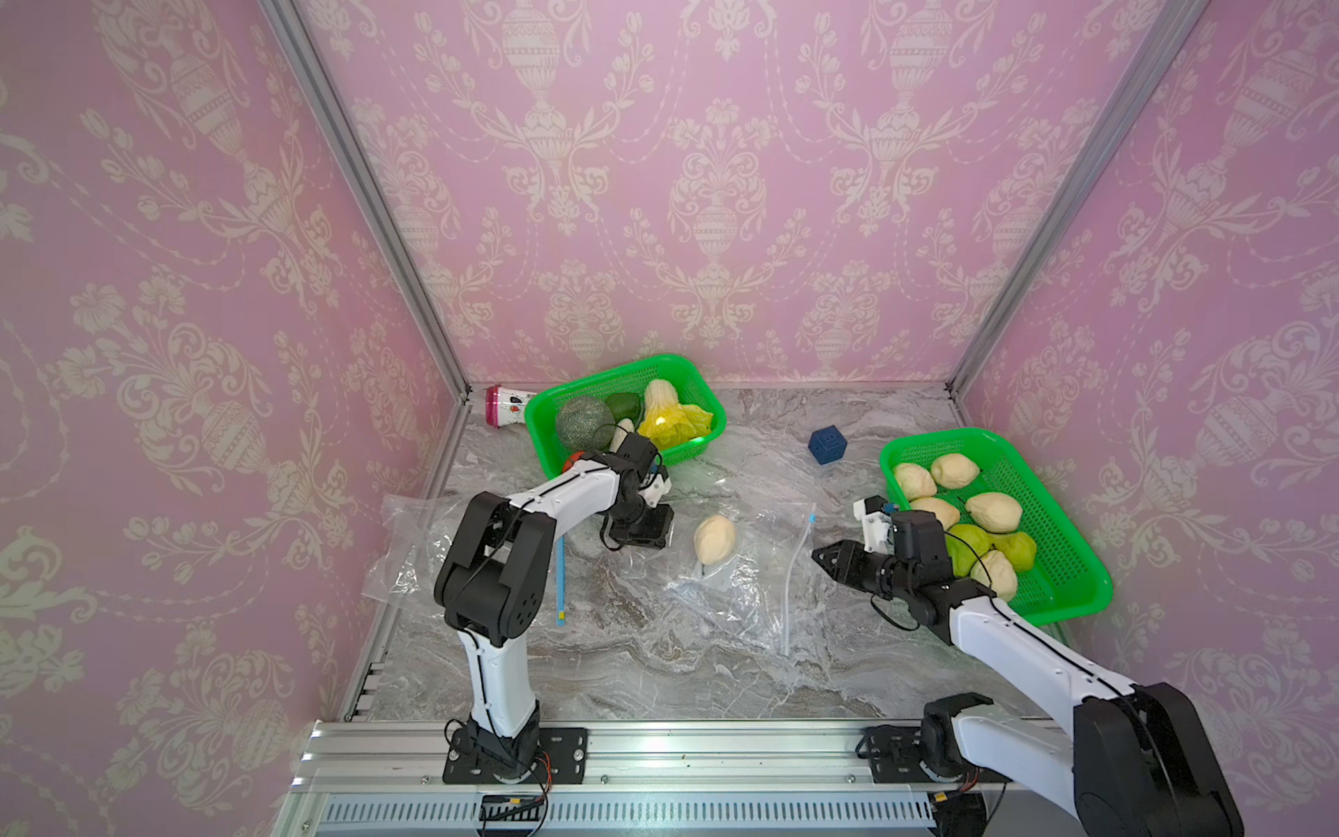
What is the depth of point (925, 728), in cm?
67.7
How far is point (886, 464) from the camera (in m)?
0.980
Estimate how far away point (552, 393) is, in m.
1.085
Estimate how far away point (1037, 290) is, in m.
1.003
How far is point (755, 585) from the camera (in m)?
0.847
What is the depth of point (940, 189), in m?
0.896
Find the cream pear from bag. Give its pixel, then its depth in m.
(992, 511), 0.943 m
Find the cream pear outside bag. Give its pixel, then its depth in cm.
(916, 483), 98.5 cm
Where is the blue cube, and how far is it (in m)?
(826, 443), 1.056 m
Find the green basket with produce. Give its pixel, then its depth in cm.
(663, 400), 108.4 cm
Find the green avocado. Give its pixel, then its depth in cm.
(623, 404), 111.4 cm
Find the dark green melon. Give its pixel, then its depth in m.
(585, 423), 1.015 m
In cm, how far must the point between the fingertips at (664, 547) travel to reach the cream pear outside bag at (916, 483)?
49.2
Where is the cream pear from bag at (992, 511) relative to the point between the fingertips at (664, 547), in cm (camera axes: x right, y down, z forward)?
59.5, -6.4, 0.5
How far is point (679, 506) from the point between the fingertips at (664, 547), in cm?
10.7
